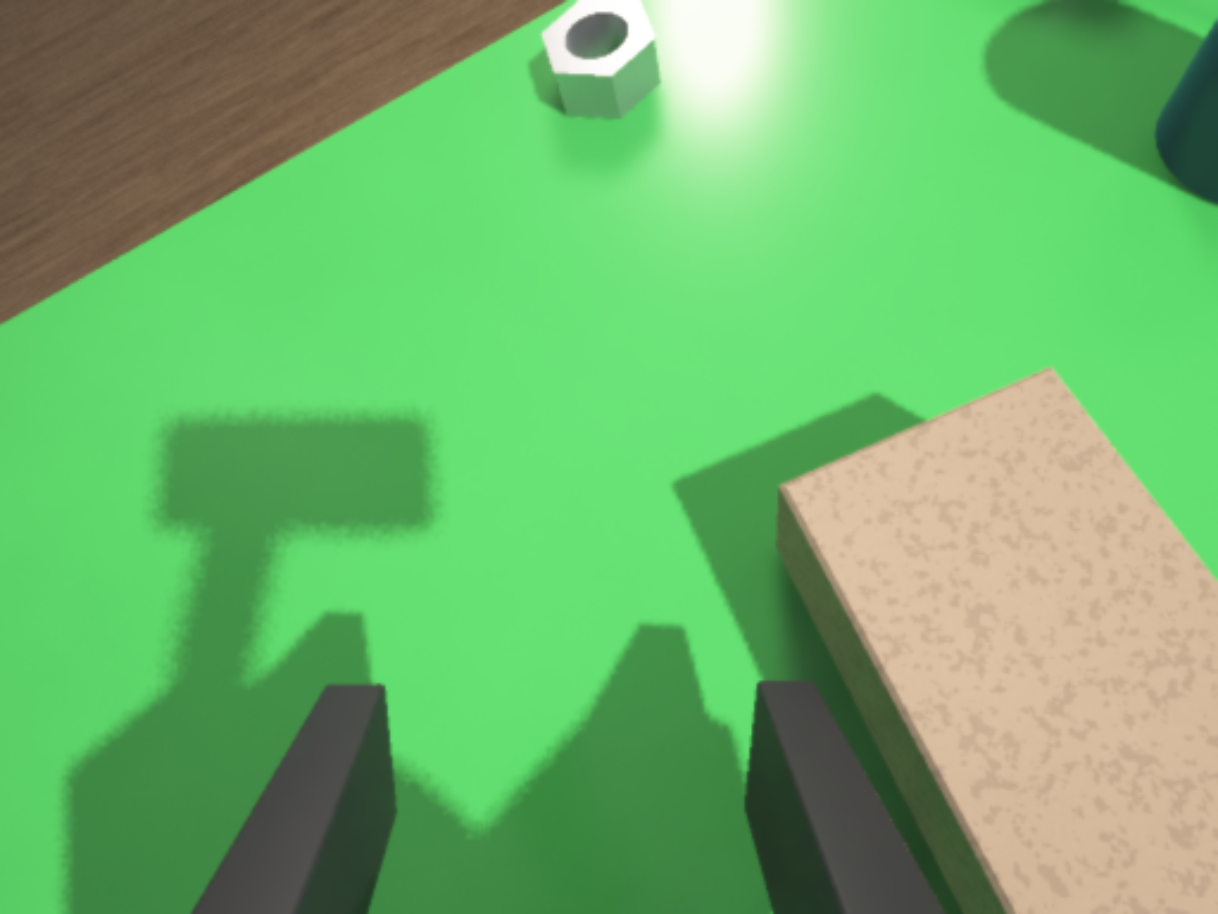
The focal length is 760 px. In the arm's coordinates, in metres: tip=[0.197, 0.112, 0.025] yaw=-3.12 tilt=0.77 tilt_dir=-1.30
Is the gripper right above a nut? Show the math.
Nut: at (612, 74)
Going straight down, the gripper lands at: (618, 755)
Error right in the image ~ 0.003 m
Error up in the image ~ 0.151 m
Image right, in the arm's axes = (cos(yaw), sin(yaw)) = (cos(-3.12), sin(-3.12)) = (-1.000, -0.022)
Image up, in the arm's axes = (-sin(yaw), cos(yaw)) = (0.022, -1.000)
Move = error right * image right + error up * image up = 0.003 * (-1.000, -0.022) + 0.151 * (0.022, -1.000) = (0.000, -0.151) m
Goal = tip + move = (0.197, 0.112) + (0.000, -0.151) = (0.197, -0.039) m
Length of the move = sqrt(0.000**2 + (-0.151)**2) = 0.151 m
Lined up (within 0.02 m)? 0.151 >= 0.02, so no
